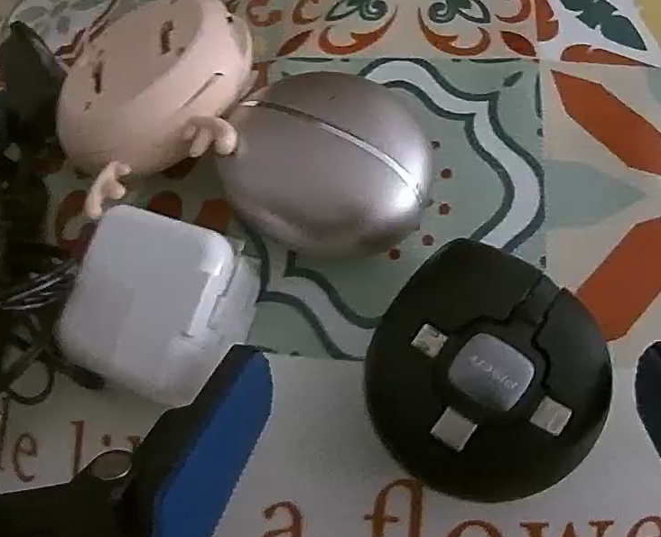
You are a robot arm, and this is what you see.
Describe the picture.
A pink round toy with little hands, a silver egg-shaped case, a white plastic block and a black puck with connector plugs sit on a colourful patterned surface, with dark cables at the left and blue-padded gripper fingers at the edges.

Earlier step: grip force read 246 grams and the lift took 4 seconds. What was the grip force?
The grip force was 246 grams.

Is the spot at pixel (405,193) located more distant from the camera compared to the round black puck near (487,383)? (Y/N)
Y

Of the spot at pixel (388,446) and the pink round toy near (153,97), which one is farther from the camera? Tell me briefly.
The pink round toy near (153,97).

What depth does the camera see the white charger near (153,310) at? Tell me briefly.
Estimated at 129 millimetres.

Camera-to-silver egg-shaped case near (336,168) range? Answer in a sentence.
It's roughly 133 millimetres from the lens.

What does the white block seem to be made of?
Glossy plastic

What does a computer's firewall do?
It filters network traffic to block unwanted connections.

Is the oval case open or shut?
Shut

